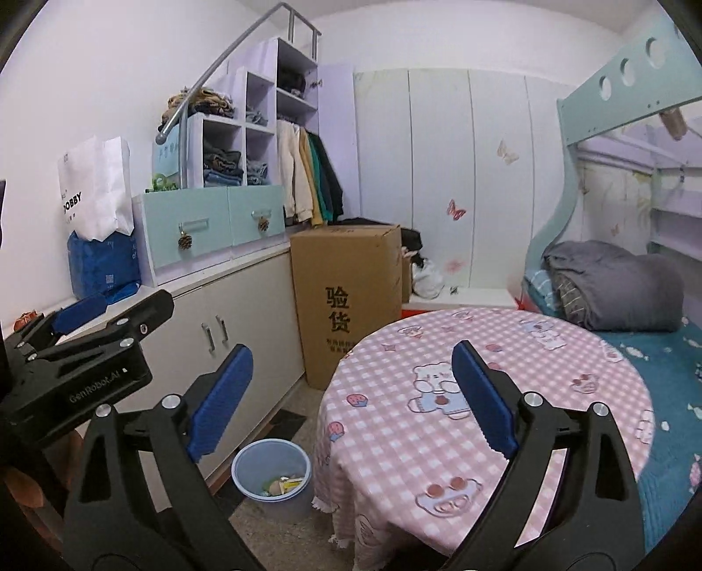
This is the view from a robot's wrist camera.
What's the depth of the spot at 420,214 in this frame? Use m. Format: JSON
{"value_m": 1.647}
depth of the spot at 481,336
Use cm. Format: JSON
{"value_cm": 48.8}
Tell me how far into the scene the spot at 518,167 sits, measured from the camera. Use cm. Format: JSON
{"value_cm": 135.7}
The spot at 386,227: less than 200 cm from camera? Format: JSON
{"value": true}
